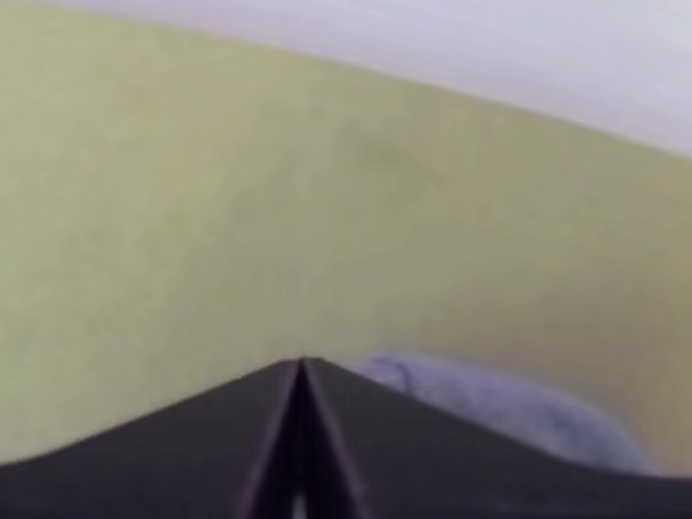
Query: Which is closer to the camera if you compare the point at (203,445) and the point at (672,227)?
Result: The point at (203,445).
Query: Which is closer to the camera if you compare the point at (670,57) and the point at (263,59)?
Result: The point at (263,59).
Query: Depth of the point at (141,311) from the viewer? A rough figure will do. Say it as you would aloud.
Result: Twenty-seven centimetres.
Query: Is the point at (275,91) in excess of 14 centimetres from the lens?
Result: Yes.
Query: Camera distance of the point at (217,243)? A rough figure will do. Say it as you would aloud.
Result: Twenty-eight centimetres.
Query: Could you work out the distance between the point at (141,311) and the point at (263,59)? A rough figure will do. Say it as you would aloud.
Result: Twelve centimetres.
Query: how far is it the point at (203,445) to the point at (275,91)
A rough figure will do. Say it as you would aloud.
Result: Twenty-five centimetres.
